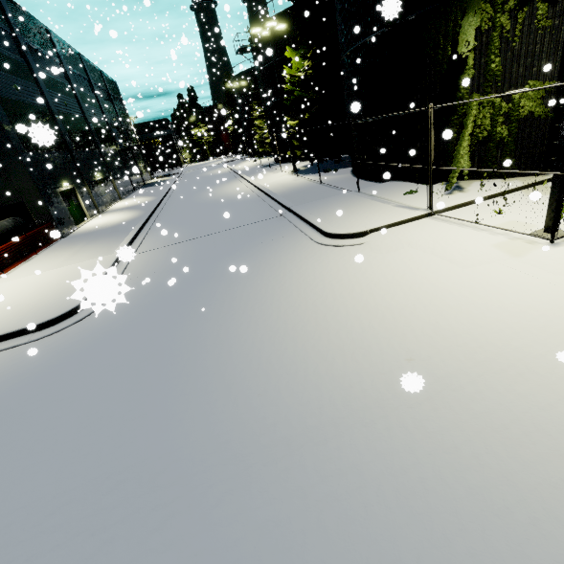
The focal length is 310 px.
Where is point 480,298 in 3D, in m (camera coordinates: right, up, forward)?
(3.65, -0.29, 5.51)

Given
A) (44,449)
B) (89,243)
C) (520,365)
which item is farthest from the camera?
(89,243)

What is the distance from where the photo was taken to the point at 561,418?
3.31 metres

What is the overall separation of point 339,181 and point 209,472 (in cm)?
1690

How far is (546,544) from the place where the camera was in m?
2.48

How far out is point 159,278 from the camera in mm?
9950

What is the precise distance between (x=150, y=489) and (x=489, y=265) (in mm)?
7164

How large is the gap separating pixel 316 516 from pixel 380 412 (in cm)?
141

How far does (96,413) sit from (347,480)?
4.05 metres

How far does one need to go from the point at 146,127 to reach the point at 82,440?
83253 millimetres

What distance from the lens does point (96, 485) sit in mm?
3889

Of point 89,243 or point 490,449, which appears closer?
point 490,449

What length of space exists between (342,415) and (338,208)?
371 inches

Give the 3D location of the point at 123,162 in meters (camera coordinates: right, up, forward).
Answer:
(-20.03, 15.20, 39.30)

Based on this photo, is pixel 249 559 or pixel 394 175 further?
pixel 394 175

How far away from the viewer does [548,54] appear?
29.6ft

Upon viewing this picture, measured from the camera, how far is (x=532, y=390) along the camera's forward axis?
3.68m

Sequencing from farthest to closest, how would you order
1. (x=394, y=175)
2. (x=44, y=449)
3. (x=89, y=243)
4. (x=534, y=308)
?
(x=89, y=243)
(x=394, y=175)
(x=534, y=308)
(x=44, y=449)

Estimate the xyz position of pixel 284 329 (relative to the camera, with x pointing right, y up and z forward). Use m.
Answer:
(0.07, -0.92, 5.94)

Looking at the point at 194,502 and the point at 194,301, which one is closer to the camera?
the point at 194,502

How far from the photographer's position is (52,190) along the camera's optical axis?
20.2 metres

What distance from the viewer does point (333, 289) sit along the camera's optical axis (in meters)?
6.92

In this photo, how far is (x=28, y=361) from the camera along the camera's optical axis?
6970mm
